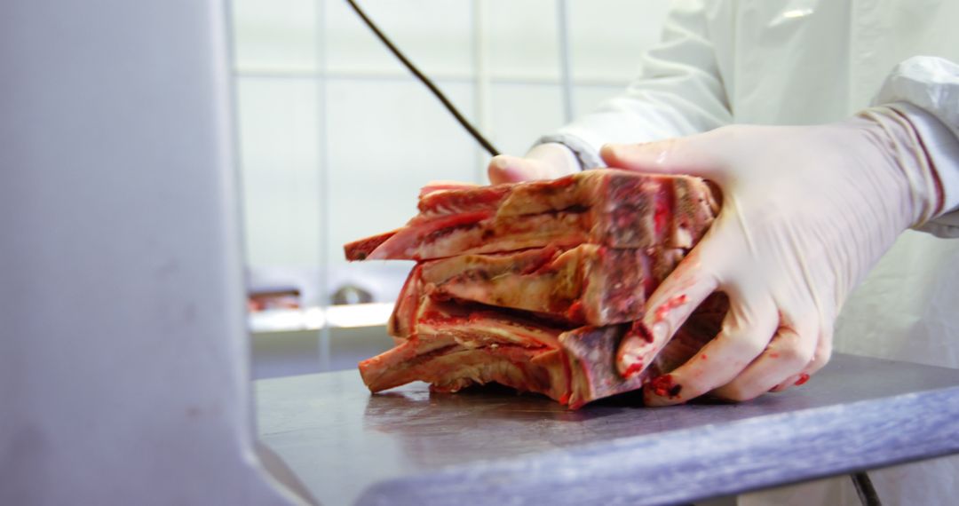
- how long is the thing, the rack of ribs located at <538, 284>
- I make the rack of ribs located at <538, 284> about 16.8 centimeters.
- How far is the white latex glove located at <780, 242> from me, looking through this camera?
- Somewhere near 53.1 centimeters.
